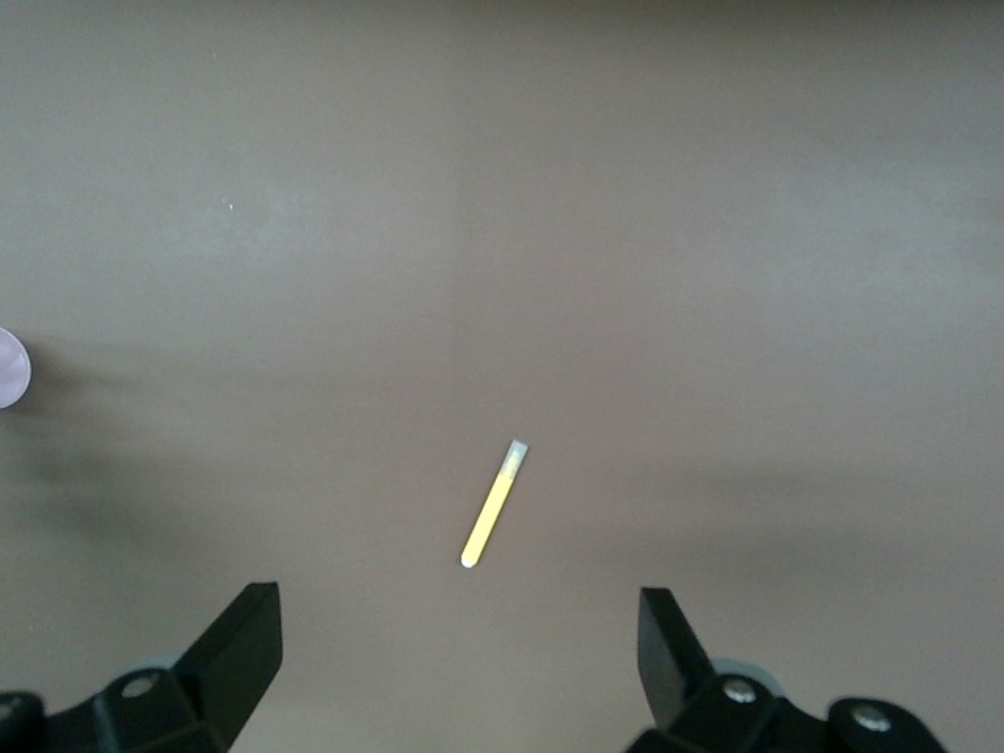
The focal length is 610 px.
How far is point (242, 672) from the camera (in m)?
0.129
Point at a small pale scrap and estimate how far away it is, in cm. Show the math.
Pixel: (518, 451)
Edges: (465, 567), (521, 442)
Apparent size = √((521 − 465)² + (567 − 442)²) = 137 px
True size ≈ 13.5 cm
Depth = focal length × true size ÷ apparent size = 610 × 13.5 ÷ 137 = 60.1 cm
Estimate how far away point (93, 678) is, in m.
0.607
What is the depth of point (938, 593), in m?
0.598
